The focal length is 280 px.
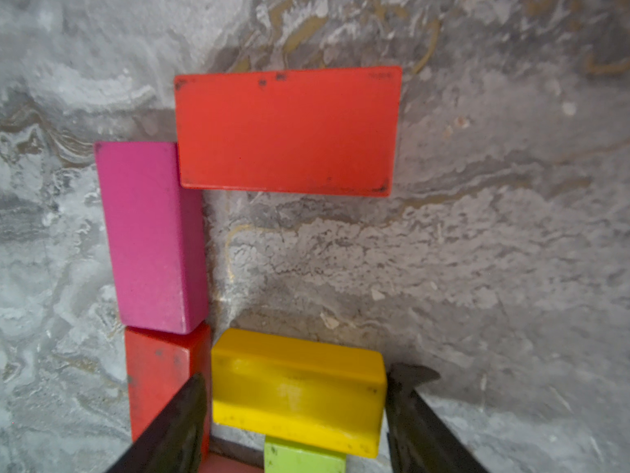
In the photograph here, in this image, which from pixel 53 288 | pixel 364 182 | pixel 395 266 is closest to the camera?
pixel 364 182

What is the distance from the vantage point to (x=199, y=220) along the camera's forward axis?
0.307ft

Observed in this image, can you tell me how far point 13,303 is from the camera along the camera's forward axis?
12.2 centimetres

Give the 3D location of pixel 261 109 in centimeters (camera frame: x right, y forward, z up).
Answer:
(-1.5, 7.2, 3.1)

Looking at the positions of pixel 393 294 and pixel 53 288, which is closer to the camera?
pixel 393 294

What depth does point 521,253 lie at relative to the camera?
86 mm

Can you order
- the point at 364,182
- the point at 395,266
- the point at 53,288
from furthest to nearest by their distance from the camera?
the point at 53,288 → the point at 395,266 → the point at 364,182

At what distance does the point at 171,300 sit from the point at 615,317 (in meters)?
0.137

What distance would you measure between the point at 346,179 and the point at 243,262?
0.163 feet

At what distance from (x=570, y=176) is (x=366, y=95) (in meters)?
0.061

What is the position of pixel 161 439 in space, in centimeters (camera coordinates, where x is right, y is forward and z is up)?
(-3.7, 6.5, -4.6)

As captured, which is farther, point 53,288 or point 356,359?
point 53,288

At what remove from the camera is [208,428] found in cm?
11.8

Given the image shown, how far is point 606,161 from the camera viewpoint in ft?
0.255

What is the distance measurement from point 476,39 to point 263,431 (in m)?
0.126

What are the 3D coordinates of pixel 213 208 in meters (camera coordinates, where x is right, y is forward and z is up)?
(-0.037, 0.096, 0.009)

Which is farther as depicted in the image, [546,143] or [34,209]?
[34,209]

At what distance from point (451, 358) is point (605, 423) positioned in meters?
0.050

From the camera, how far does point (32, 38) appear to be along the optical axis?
9.0cm

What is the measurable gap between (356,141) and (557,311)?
80 millimetres

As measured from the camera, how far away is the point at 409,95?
0.079 metres

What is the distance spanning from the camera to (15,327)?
12.5 centimetres

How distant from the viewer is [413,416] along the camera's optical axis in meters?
0.076
